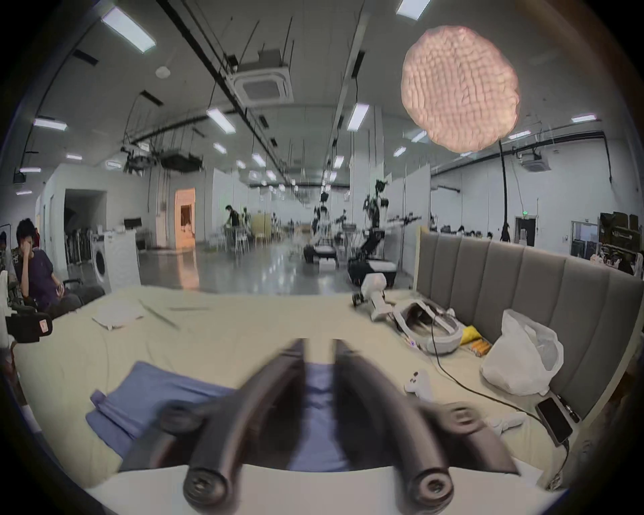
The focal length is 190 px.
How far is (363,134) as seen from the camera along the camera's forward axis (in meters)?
5.367

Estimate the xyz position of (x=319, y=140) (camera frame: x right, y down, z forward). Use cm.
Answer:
(-11.3, -468.3, 673.1)

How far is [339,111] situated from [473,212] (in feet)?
21.333

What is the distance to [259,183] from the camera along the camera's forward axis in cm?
715.6

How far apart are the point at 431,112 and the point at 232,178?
7640 millimetres

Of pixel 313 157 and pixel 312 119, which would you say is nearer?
pixel 312 119

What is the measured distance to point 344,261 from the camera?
13.680 feet

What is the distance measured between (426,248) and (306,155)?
762.4cm

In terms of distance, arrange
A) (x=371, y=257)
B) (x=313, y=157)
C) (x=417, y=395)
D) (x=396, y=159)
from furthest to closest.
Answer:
1. (x=313, y=157)
2. (x=396, y=159)
3. (x=371, y=257)
4. (x=417, y=395)

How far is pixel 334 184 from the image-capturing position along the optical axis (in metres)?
7.383

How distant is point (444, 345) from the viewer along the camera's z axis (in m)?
0.453

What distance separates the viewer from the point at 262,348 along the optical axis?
0.528m

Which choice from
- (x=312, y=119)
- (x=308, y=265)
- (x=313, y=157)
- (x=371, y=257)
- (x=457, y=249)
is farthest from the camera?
(x=313, y=157)

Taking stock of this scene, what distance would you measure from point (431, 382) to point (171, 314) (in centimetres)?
98.4

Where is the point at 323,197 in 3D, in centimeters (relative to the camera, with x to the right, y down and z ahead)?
(1.9, -129.3, 394.6)

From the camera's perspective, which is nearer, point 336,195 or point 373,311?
point 373,311

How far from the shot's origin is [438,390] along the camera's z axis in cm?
33.6

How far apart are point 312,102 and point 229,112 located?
2758 millimetres

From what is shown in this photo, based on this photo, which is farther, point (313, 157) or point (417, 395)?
point (313, 157)

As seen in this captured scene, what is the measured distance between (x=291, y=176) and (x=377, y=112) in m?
4.194

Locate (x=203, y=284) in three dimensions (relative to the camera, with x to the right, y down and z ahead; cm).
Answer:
(-182.9, 40.5, 254.4)

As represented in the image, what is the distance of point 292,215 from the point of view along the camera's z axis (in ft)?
23.447

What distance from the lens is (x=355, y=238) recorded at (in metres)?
4.352
